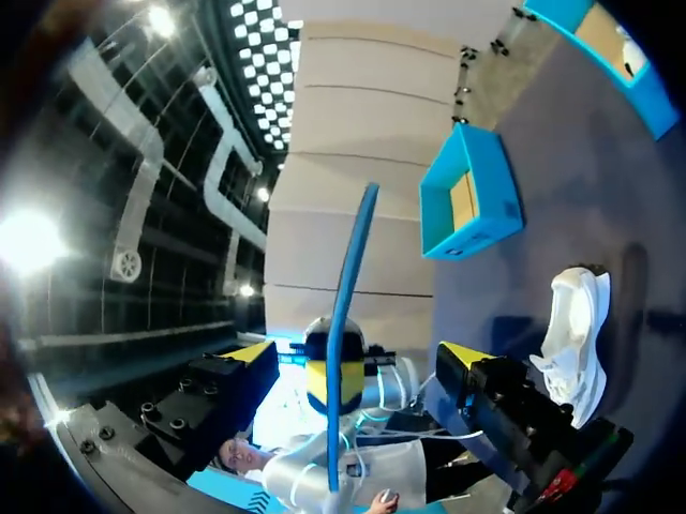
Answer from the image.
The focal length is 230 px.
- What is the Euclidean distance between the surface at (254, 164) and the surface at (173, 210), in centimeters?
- Around 282.5 cm.
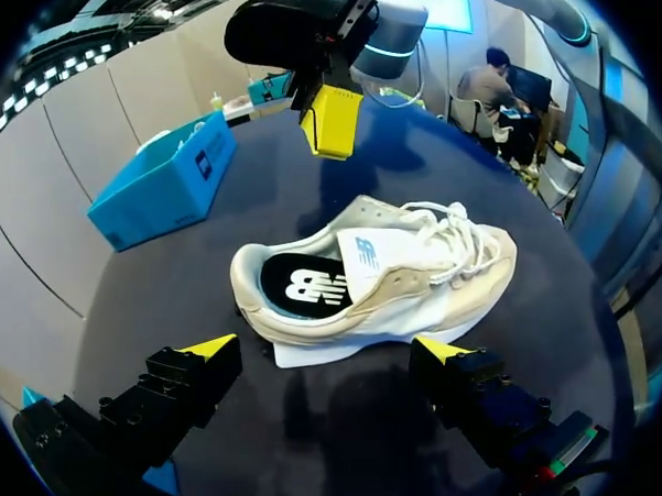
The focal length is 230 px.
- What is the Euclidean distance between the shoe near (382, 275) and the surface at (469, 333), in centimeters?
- Around 15.3 cm.
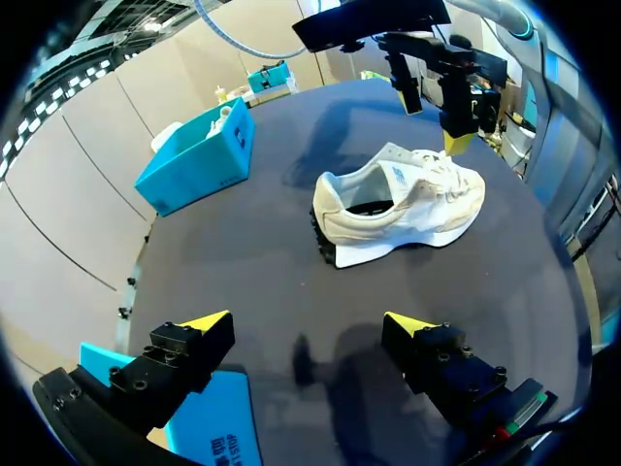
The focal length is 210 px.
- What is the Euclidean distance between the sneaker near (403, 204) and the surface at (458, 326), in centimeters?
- Around 17.2 cm.
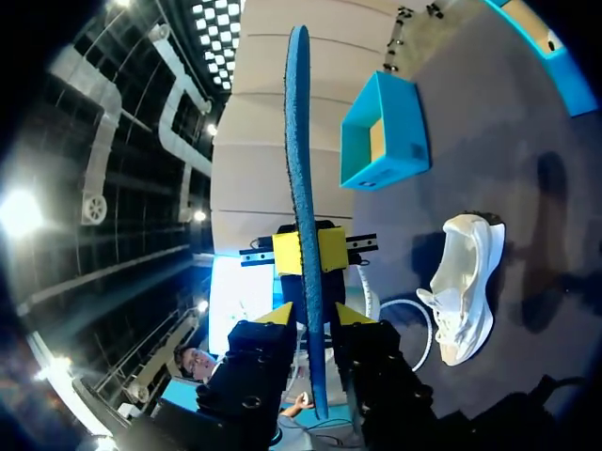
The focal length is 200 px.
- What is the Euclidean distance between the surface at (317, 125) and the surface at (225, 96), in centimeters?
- Around 505.3 cm.
